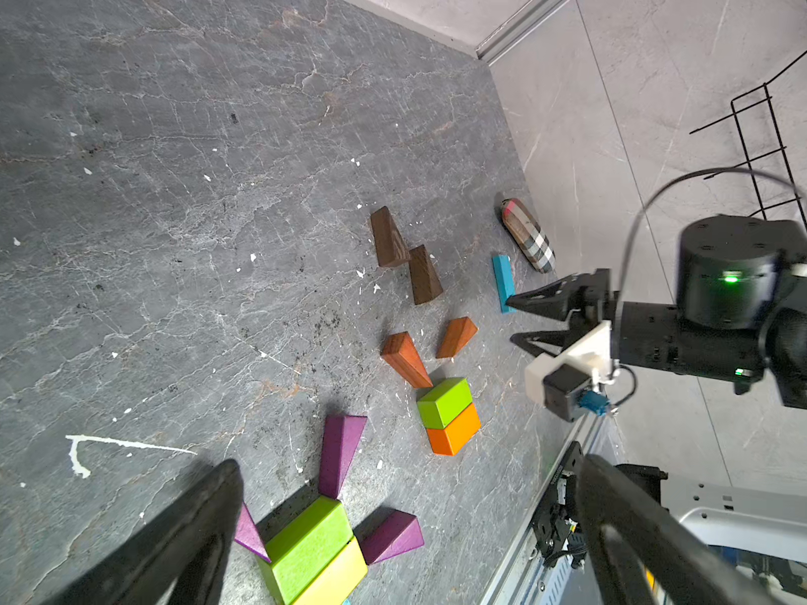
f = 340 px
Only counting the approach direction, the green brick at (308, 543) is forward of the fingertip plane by 7.7 cm.
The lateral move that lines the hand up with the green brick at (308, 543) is 7.2 cm to the left.
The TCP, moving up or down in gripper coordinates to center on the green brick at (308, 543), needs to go 17.3 cm down.
